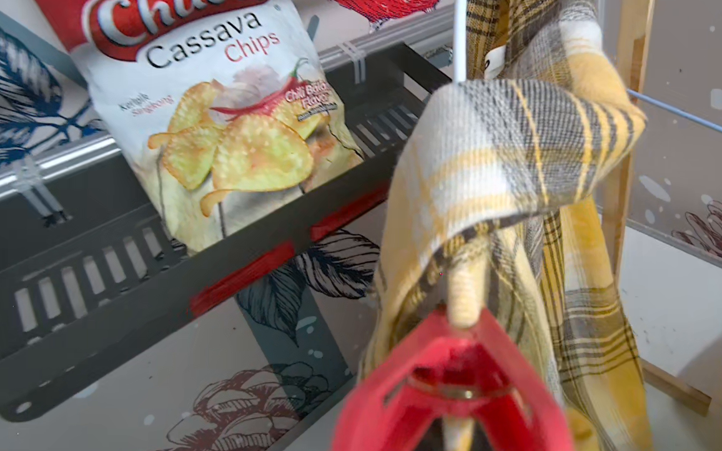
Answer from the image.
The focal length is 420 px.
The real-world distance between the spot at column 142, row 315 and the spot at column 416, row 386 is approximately twenty-seven centimetres.
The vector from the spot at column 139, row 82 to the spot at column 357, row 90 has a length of twenty centimetres.
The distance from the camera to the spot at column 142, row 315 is thirty-one centimetres.
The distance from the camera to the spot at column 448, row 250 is nine centimetres.
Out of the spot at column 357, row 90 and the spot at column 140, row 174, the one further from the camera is the spot at column 357, row 90.
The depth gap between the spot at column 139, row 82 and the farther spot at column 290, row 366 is twenty-nine centimetres.
